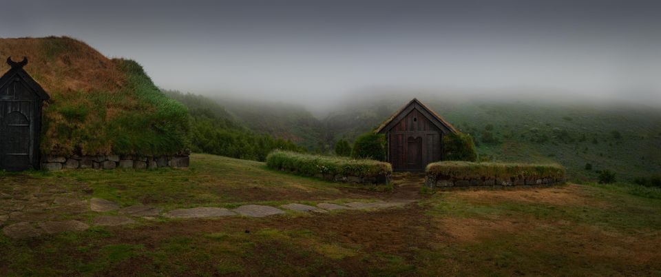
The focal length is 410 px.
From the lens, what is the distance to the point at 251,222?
7.80m

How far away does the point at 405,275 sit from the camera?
18.7 ft

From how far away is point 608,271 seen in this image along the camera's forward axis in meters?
6.22

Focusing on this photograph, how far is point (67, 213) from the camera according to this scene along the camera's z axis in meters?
7.36

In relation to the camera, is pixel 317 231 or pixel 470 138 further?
pixel 470 138

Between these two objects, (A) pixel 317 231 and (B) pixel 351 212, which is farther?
(B) pixel 351 212

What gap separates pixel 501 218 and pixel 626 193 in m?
10.0

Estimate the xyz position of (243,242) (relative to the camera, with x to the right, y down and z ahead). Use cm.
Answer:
(-135, 161, 642)

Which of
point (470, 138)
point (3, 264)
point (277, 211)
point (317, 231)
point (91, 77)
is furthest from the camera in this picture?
point (470, 138)

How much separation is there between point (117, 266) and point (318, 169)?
38.6ft

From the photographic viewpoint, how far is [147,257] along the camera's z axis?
17.8 ft

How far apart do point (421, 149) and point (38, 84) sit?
1944cm

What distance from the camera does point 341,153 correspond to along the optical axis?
99.6ft

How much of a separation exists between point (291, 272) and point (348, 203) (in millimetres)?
6016

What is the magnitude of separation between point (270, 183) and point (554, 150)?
1428 inches

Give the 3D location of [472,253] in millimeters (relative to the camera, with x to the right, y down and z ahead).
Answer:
(2366, 1919, 6902)

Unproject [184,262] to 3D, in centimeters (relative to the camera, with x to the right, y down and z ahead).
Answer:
(-190, 162, 542)

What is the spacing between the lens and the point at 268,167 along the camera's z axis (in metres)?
19.5

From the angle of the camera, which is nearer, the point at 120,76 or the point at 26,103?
the point at 26,103

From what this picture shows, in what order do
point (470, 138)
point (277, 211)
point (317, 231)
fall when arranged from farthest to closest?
point (470, 138)
point (277, 211)
point (317, 231)

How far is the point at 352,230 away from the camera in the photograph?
26.4ft

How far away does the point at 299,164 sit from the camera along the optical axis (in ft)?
57.9

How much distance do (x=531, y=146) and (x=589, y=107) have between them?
30853 mm
